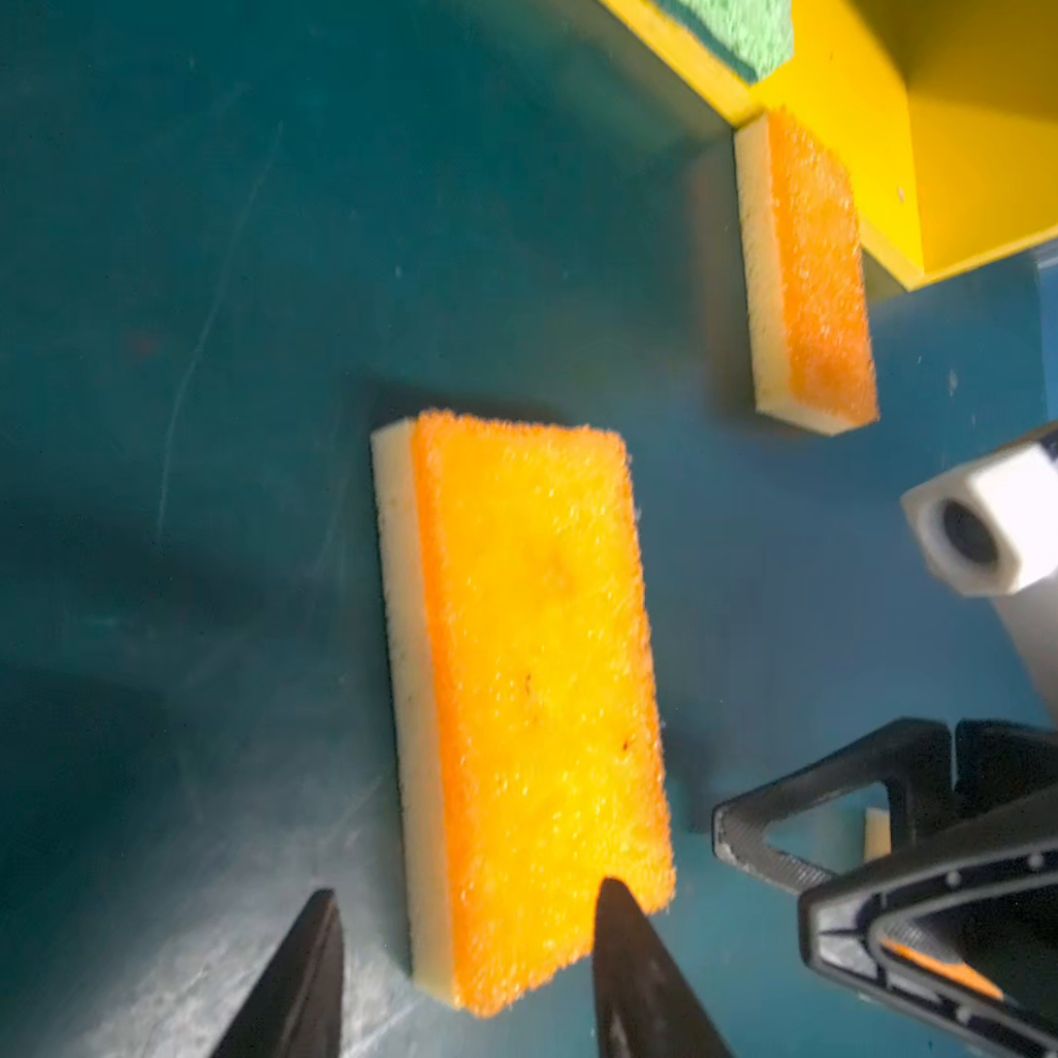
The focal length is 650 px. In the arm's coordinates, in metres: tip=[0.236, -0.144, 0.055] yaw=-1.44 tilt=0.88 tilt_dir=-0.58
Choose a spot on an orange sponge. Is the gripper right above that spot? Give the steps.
Orange sponge: pixel (524, 688)
Where the gripper would land: (310, 839)
Offset right in the image ≈ 0.041 m
Offset up in the image ≈ 0.027 m
Image right, in the arm's axes = (cos(yaw), sin(yaw)) = (cos(-1.44), sin(-1.44)) = (0.130, -0.991)
Image up, in the arm's axes = (-sin(yaw), cos(yaw)) = (0.991, 0.130)
Move = offset right × image right + offset up × image up = 0.041 × (0.130, -0.991) + 0.027 × (0.991, 0.130) = (0.032, -0.037) m
New position = tip + move = (0.236, -0.144) + (0.032, -0.037) = (0.268, -0.181) m
Distance to move = √(0.032² + (-0.037)²) = 0.049 m
Lined up (within 0.02 m)? 0.049 ≥ 0.02, so no
